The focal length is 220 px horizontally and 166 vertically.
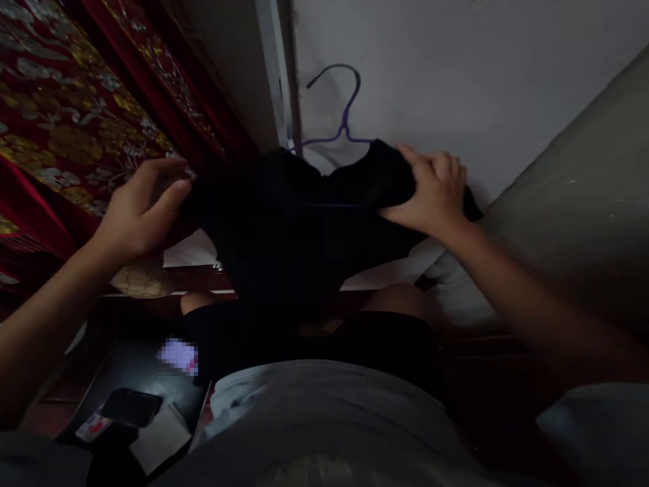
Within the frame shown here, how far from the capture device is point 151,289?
48.3 centimetres

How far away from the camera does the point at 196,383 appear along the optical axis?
496 mm

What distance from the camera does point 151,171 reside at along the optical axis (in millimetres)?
184

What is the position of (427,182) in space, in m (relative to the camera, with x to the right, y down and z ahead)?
(0.124, -0.101, 0.320)

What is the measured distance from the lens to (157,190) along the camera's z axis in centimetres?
19.5

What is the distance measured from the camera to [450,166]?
13.07 inches

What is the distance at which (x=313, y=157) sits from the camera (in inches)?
17.23

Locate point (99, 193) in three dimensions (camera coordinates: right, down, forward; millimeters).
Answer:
(-275, -83, 210)

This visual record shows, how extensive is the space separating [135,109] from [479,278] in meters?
0.531

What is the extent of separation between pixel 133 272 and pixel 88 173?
35.2cm

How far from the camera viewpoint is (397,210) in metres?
0.343

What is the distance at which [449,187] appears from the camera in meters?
0.331

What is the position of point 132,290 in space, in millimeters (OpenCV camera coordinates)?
(-512, 169, 471)

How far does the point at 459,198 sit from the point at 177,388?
0.829 m

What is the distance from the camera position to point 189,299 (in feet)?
1.856
